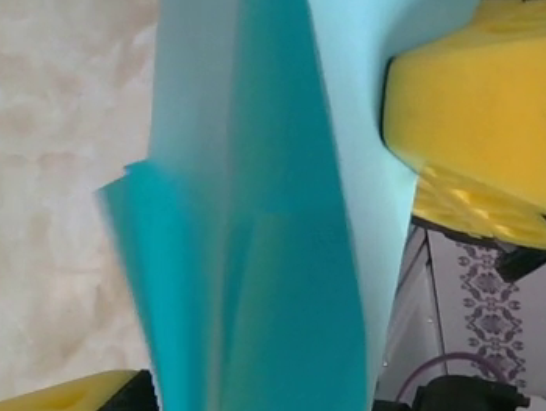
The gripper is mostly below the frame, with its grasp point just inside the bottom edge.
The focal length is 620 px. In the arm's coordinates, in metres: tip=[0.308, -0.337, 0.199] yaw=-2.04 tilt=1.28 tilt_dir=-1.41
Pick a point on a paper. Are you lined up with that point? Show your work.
Paper: pixel (253, 192)
Spot straight below the gripper: (359, 403)
Gap right in the image ≈ -0.017 m
Gap up in the image ≈ 0.032 m
Image right, in the arm's axes = (cos(yaw), sin(yaw)) = (cos(-2.04), sin(-2.04)) = (-0.452, -0.892)
Image up, in the arm's axes = (-sin(yaw), cos(yaw)) = (0.892, -0.452)
Move = gap right × image right + gap up × image up = -0.017 × (-0.452, -0.892) + 0.032 × (0.892, -0.452) = (0.036, 0.001) m
New position = tip + move = (0.308, -0.337) + (0.036, 0.001) = (0.344, -0.336) m
Length of the move = √(0.036² + 0.001²) = 0.036 m
Lined up (within 0.02 m)? 0.036 ≥ 0.02, so no
